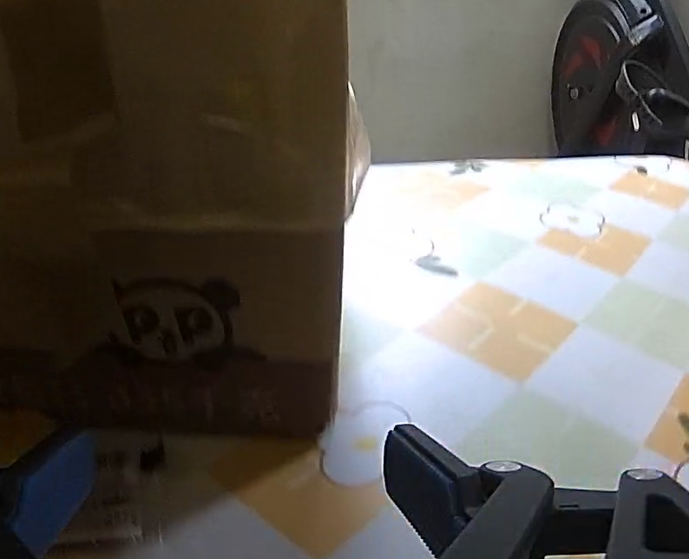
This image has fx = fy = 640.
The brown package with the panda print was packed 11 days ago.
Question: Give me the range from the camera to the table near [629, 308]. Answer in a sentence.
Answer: That's 28.6cm.

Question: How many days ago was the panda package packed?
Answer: 11 days ago

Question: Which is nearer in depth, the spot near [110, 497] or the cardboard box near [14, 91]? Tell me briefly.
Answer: the cardboard box

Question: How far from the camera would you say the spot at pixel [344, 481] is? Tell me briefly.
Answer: Depth: 20.0cm.

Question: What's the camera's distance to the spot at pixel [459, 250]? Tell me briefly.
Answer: 32.9cm or so.

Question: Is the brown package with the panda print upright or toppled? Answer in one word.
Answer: Upright

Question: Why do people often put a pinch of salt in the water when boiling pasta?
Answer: It seasons the pasta as it cooks, so it tastes less bland.

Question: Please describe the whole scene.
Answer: A brown package printed with a panda face stands in shadow on the left of a surface with a checked, flowery cover in orange, green and white. Dark gripper fingers reach in from the bottom edge. Behind the surface are a plain pale wall and, at the top right, a dark round object with red markings.

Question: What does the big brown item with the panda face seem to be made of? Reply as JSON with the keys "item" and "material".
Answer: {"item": "brown package with panda face", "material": "paper or cardboard"}

